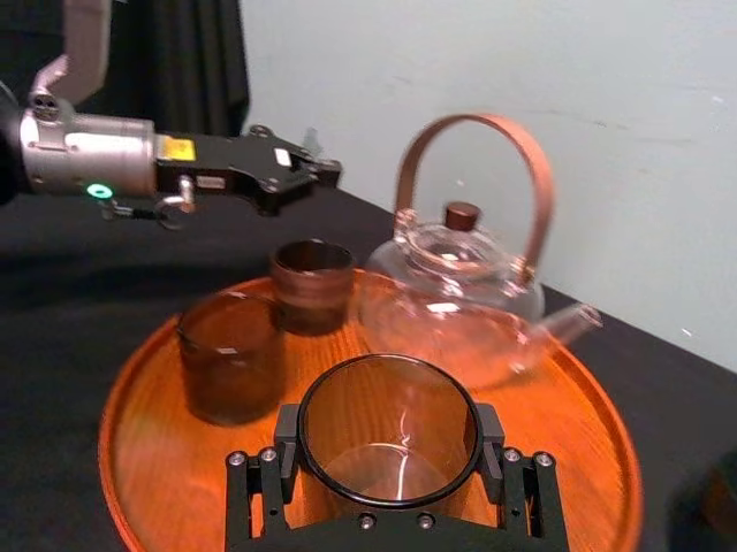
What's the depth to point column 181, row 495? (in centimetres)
roughly 24.0 centimeters
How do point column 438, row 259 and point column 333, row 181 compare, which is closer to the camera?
point column 438, row 259
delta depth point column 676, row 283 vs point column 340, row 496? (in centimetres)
roughly 27.2 centimeters
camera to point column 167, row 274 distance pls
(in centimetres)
roughly 46.1 centimeters
